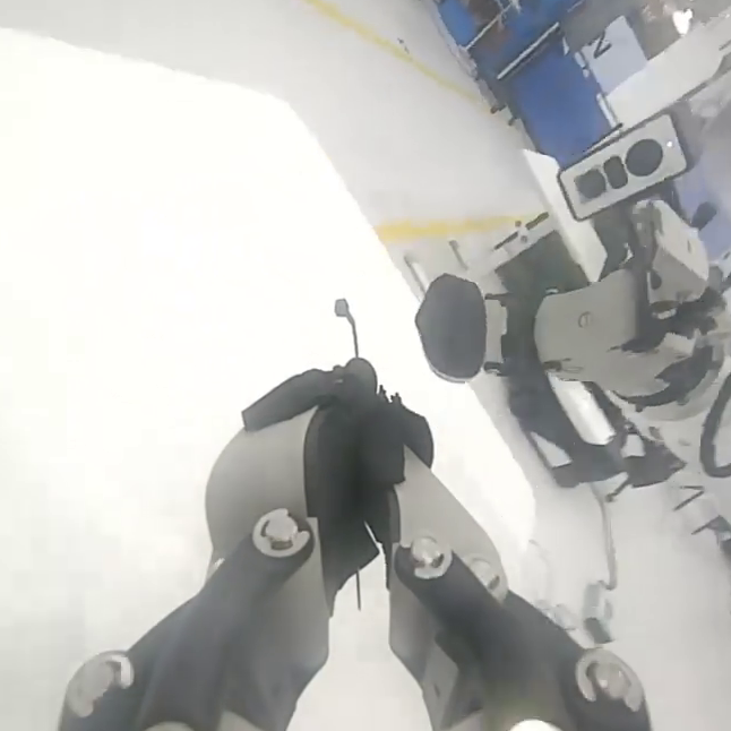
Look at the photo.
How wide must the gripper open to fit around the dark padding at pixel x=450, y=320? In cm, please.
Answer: Approx. 3.9 centimeters.
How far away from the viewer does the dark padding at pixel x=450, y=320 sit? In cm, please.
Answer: Approx. 28.0 centimeters.
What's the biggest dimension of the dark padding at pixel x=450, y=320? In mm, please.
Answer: Approx. 59 millimeters.
